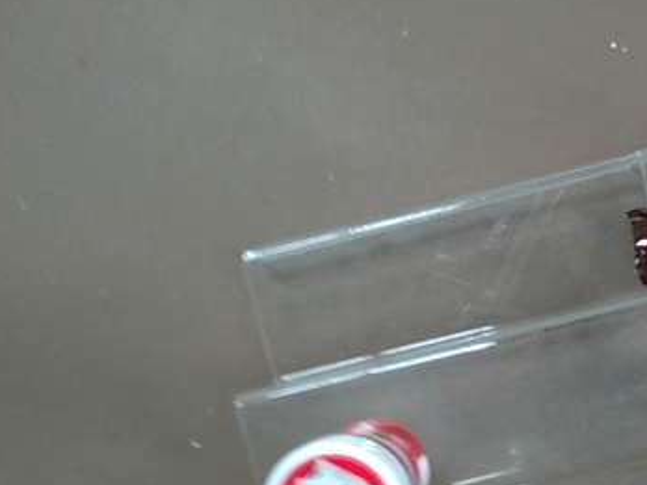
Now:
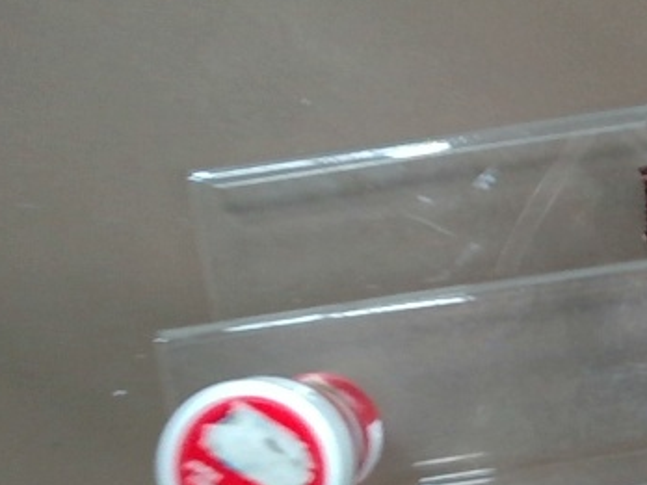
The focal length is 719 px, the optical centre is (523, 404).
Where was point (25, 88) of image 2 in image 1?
[94, 194]
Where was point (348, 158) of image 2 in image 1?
[374, 227]
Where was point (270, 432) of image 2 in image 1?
[346, 481]
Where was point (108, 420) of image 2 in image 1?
[189, 470]
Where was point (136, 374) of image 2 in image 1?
[209, 428]
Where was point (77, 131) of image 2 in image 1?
[140, 225]
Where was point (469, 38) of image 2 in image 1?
[467, 110]
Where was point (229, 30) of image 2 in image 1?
[261, 126]
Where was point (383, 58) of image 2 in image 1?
[395, 136]
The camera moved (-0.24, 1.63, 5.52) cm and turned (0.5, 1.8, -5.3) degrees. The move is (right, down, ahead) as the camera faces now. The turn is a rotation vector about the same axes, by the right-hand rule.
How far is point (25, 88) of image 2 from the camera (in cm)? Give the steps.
Same point in image 1: (94, 194)
Lens distortion: too large to triangulate
Estimated depth ≈ 36.5 cm
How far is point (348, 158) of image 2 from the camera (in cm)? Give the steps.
Same point in image 1: (374, 227)
Lens distortion: small
With the camera's turn undone = (374, 227) rotated by (-0.5, -1.8, 5.3) degrees = (367, 218)
Shift in y = 218 - 158 = 60 px
Pixels from centre = 218 - 404 = -186 px
Depth = (focal length * move down - pixels from centre * move ahead) / shift = (719 * 1.63 - (-186) * 5.52) / 60 = (1171.97 - (-1026.72)) / 60 = 2198.69 / 60 = 36.6 cm
